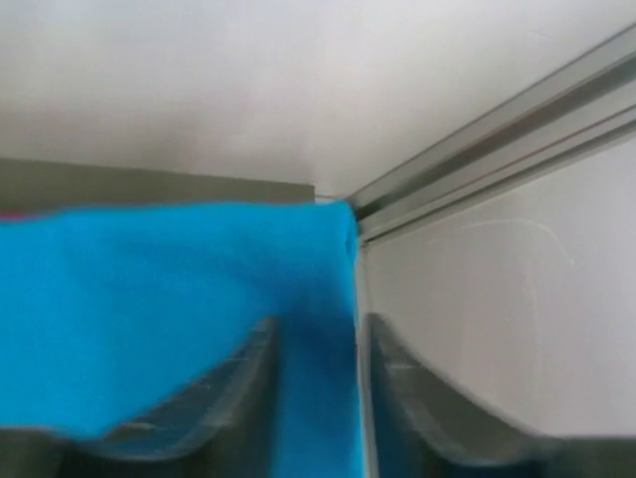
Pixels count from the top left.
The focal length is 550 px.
- In the actual world, the spot at (6, 93) is how far from the spot at (34, 108)?
- I'd say 1.4 cm.
- Work out how far the spot at (464, 308) is from the camera's viewpoint.
- The camera is 30.3 cm from the spot at (464, 308).
- What distance is the spot at (420, 80) from the camera at?
- It's about 22.8 cm away.
